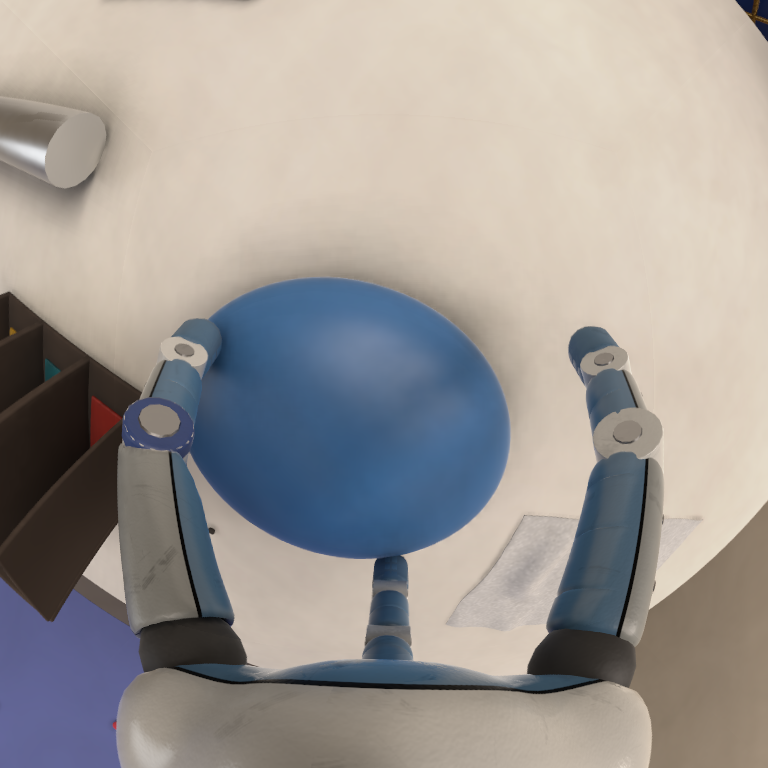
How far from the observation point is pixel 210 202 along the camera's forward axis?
0.14 metres

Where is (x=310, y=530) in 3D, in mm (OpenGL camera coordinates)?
(-33, -65, -141)

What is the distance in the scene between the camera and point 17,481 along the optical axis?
120 millimetres

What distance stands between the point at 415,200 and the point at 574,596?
149 millimetres

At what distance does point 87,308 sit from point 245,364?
0.508 feet

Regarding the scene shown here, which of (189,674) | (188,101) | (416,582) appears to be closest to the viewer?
(189,674)

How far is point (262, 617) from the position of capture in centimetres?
31.2

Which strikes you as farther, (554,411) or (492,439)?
(554,411)

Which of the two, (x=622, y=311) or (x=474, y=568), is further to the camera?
(x=474, y=568)

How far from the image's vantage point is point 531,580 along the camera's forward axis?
0.785 ft

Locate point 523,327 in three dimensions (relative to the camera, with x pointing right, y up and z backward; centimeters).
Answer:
(6.9, 2.8, -15.8)

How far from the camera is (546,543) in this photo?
0.740ft

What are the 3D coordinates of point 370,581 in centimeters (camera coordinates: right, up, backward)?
(-1.1, -16.7, -25.7)

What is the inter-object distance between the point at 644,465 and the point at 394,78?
16.8cm

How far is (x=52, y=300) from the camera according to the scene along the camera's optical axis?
158mm

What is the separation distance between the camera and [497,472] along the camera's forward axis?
156mm

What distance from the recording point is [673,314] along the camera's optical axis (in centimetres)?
14.7

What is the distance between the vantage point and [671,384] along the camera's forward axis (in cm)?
16.6

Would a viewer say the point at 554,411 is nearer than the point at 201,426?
No

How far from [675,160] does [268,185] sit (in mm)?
213

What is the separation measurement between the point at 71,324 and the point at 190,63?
18.2cm

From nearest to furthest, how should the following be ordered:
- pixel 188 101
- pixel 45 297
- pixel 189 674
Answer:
pixel 189 674 → pixel 188 101 → pixel 45 297

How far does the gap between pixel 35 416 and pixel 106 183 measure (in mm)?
144
